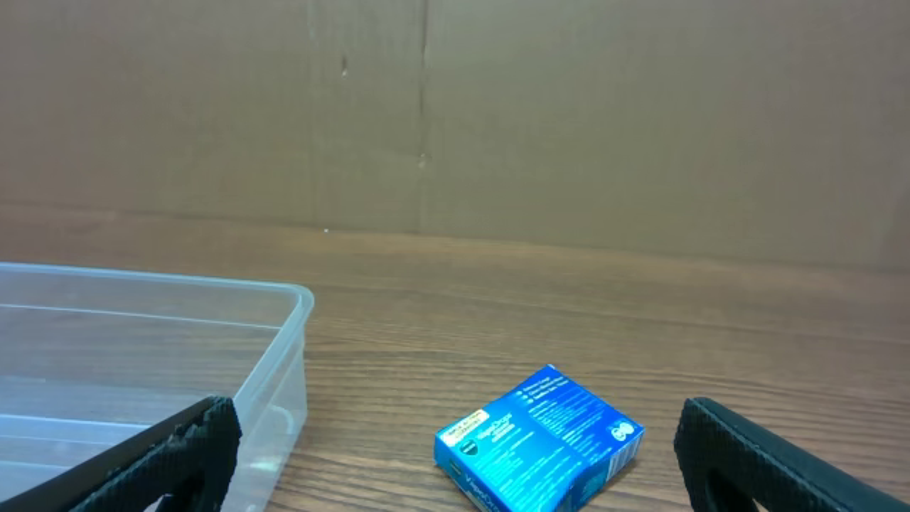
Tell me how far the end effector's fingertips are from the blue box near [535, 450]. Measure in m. Close to 0.206m.
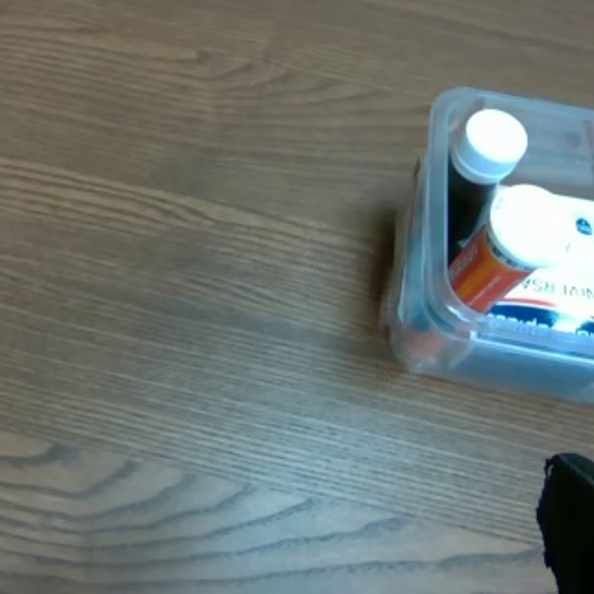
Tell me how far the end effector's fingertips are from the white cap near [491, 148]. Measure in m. Close to 0.225m.
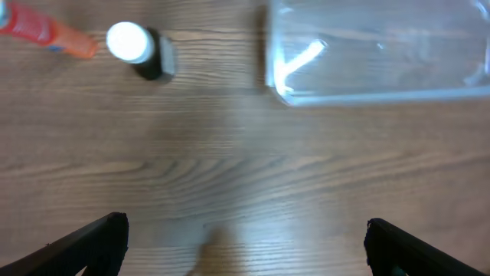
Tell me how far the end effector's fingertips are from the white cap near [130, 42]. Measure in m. Close to 0.173m.
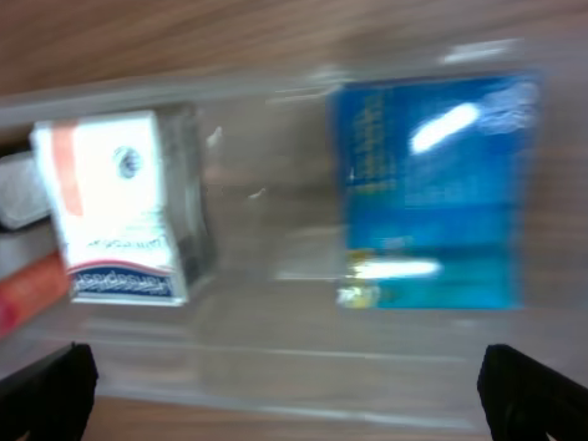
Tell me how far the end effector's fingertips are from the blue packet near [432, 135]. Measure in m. Close to 0.128m.
